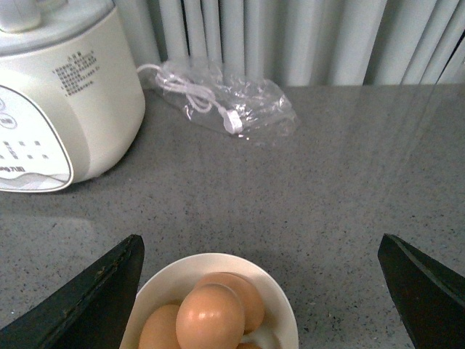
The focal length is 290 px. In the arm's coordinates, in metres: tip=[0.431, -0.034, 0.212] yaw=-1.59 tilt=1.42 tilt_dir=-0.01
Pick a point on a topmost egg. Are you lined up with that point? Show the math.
Topmost egg: pixel (211, 320)
Where the gripper would land if lowered vertically: below the image
Gap right in the image ≈ -0.025 m
Gap up in the image ≈ 0.013 m
Image right, in the arm's axes = (cos(yaw), sin(yaw)) = (cos(-1.59), sin(-1.59)) = (-0.019, -1.000)
Image up, in the arm's axes = (-sin(yaw), cos(yaw)) = (1.000, -0.019)
Move = gap right × image right + gap up × image up = -0.025 × (-0.019, -1.000) + 0.013 × (1.000, -0.019) = (0.013, 0.025) m
Goal = tip + move = (0.431, -0.034) + (0.013, 0.025) = (0.444, -0.009) m
Length of the move = √(0.013² + 0.025²) = 0.028 m
Lined up (within 0.02 m)? 0.028 ≥ 0.02, so no
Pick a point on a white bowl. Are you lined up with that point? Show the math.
White bowl: pixel (272, 306)
Where the gripper would land if lowered vertically: below the image
Gap right in the image ≈ 0.014 m
Gap up in the image ≈ 0.041 m
Image right, in the arm's axes = (cos(yaw), sin(yaw)) = (cos(-1.59), sin(-1.59)) = (-0.019, -1.000)
Image up, in the arm's axes = (-sin(yaw), cos(yaw)) = (1.000, -0.019)
Move = gap right × image right + gap up × image up = 0.014 × (-0.019, -1.000) + 0.041 × (1.000, -0.019) = (0.041, -0.015) m
Goal = tip + move = (0.431, -0.034) + (0.041, -0.015) = (0.472, -0.049) m
Length of the move = √(0.041² + (-0.015)²) = 0.044 m
Lined up (within 0.02 m)? 0.044 ≥ 0.02, so no
